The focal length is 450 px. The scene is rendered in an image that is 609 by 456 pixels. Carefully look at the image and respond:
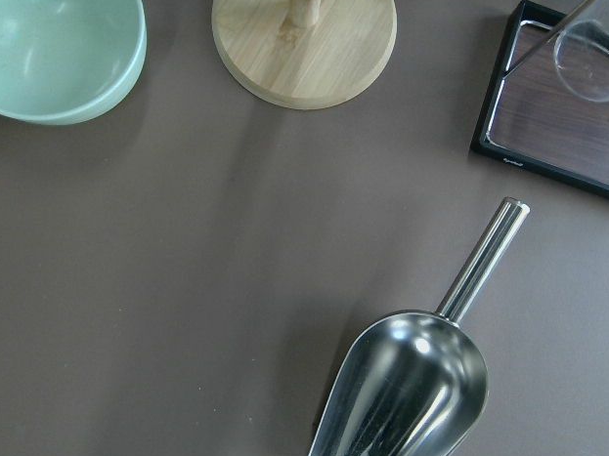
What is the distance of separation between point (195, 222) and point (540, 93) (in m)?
0.298

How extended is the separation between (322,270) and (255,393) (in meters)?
0.103

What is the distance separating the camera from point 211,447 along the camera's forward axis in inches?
12.90

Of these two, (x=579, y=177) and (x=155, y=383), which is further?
(x=579, y=177)

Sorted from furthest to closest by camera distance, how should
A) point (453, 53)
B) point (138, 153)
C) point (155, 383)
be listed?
point (453, 53)
point (138, 153)
point (155, 383)

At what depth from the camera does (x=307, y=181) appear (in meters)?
0.356

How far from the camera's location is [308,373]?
339mm

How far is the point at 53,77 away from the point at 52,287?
6.33 inches

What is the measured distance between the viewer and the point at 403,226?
35.5 centimetres

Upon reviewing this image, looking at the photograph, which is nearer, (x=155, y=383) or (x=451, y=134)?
(x=155, y=383)

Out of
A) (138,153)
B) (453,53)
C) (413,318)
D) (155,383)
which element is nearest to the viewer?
(413,318)

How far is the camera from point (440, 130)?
0.366m

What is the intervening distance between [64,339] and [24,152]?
5.75 inches

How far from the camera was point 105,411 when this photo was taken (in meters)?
0.328

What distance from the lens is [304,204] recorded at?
1.160 ft

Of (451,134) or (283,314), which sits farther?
(451,134)

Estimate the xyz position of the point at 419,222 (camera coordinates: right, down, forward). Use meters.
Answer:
(0.091, -0.005, 0.356)

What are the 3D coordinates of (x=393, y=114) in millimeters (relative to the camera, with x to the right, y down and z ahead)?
(72, -92, 366)

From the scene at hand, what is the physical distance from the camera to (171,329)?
0.337 m

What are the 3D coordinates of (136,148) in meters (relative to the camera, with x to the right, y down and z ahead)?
(-0.131, -0.062, 0.353)

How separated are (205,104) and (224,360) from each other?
0.199 metres

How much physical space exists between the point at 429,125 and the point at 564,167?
113 mm

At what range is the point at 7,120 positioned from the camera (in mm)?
352
